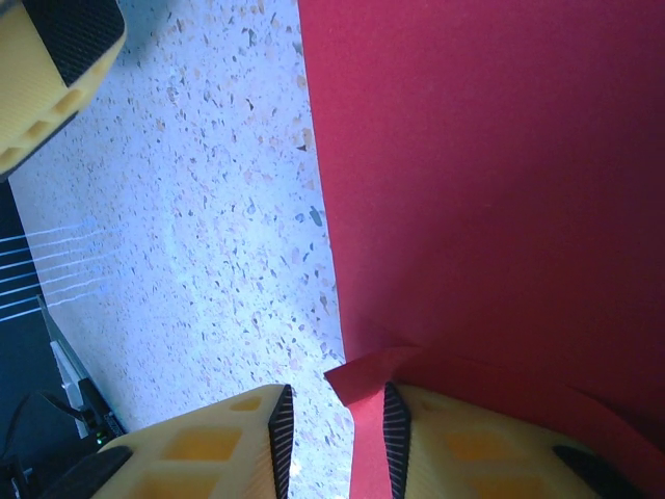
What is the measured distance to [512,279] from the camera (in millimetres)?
64

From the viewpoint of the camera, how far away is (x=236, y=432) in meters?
0.069

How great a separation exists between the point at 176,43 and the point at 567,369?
0.130 metres

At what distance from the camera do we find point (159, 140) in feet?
0.481

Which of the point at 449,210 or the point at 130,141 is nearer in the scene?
the point at 449,210

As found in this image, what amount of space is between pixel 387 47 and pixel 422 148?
0.019 m

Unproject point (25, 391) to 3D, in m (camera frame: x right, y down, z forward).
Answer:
(-0.446, 0.199, 0.582)

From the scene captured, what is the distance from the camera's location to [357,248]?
0.288ft

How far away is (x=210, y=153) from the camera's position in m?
0.123

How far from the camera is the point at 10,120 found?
0.100 meters

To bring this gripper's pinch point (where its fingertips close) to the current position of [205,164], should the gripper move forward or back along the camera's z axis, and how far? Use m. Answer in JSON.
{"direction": "forward", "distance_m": 0.035}

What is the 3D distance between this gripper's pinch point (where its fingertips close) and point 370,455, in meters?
0.019

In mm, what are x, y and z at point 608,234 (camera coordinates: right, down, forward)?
(36, -3, 54)

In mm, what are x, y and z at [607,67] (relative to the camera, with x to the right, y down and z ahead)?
(34, -23, 49)

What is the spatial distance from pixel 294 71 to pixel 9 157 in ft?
0.285

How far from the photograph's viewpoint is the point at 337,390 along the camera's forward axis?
3.63 inches

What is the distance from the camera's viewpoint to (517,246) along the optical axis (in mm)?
62

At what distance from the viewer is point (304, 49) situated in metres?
0.084

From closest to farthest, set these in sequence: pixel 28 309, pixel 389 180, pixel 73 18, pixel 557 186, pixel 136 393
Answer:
pixel 557 186
pixel 389 180
pixel 73 18
pixel 136 393
pixel 28 309

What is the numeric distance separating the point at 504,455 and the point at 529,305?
2.4cm

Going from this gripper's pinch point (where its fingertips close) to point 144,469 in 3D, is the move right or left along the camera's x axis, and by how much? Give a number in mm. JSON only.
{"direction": "left", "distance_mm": 29}

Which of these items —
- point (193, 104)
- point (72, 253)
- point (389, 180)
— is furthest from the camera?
point (72, 253)

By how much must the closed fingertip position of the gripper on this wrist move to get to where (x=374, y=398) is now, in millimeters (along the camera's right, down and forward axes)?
(8, -2, -1)

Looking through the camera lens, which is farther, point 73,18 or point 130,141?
point 130,141

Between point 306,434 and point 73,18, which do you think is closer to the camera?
point 73,18

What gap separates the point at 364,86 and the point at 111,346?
0.309m

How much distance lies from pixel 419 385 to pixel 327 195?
0.045 m
